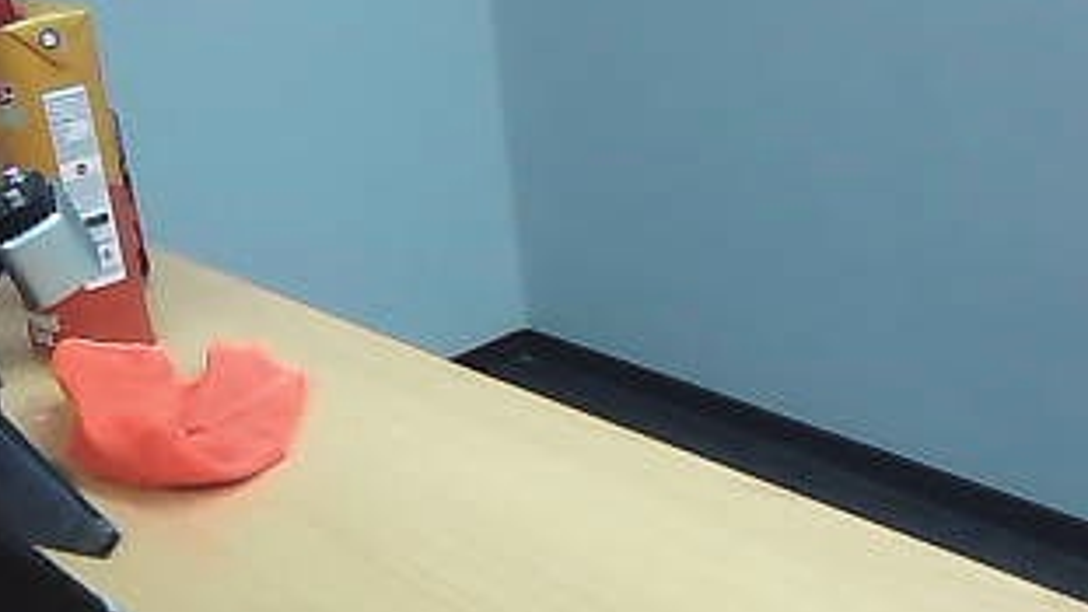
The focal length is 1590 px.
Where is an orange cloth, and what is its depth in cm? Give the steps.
Location: (183, 407)
Opposite edges: (71, 414), (306, 414)
Size in the image = 306 − 71 = 235 px
True size ≈ 13.6 cm
Distance from the camera = focal length × true size ÷ size in the image = 1590 × 13.6 ÷ 235 = 92.0 cm
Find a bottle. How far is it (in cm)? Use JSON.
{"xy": [57, 127], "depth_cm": 100.8}
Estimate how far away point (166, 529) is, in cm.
85.2
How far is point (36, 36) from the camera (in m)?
0.978
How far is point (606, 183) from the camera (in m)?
2.624
